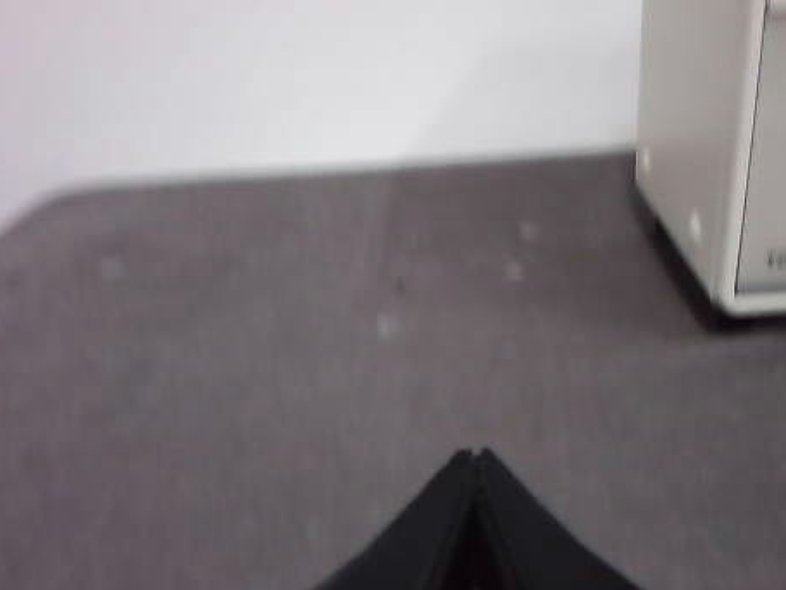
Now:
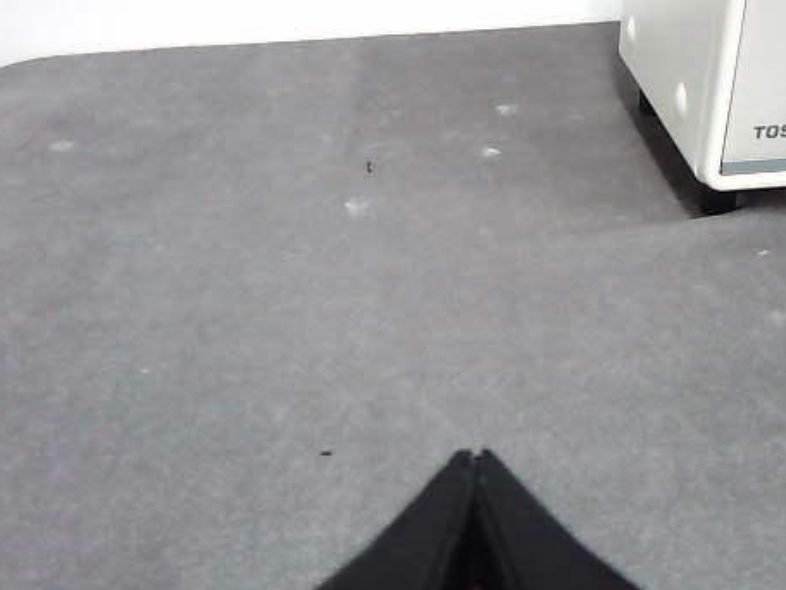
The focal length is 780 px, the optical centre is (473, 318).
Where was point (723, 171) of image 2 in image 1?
[737, 294]
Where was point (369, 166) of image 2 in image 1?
[400, 287]
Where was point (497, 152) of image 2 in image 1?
[521, 274]
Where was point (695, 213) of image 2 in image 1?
[712, 334]
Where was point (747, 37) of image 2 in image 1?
[754, 173]
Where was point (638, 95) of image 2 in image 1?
[654, 221]
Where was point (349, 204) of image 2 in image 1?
[381, 323]
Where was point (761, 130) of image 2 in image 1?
[772, 256]
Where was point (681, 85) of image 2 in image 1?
[695, 212]
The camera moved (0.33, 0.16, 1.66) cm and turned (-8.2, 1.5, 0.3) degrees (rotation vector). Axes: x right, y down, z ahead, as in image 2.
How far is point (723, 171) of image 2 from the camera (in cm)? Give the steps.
In image 1: (737, 294)
Lens distortion: small
Without the rotation = (737, 294) rotated by (8.2, -1.5, -0.3) degrees = (718, 180)
Disparity in y = 180 - 171 = 9 px, too small to triangulate
Depth by eye ≈ 38.0 cm
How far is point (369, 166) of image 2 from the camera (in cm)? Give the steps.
In image 1: (400, 287)
Lens distortion: small
Without the rotation = (400, 287) rotated by (8.2, -1.5, -0.3) degrees = (378, 174)
Disparity in x = 378 - 369 = 9 px, too small to triangulate
Depth by eye ≈ 48.0 cm
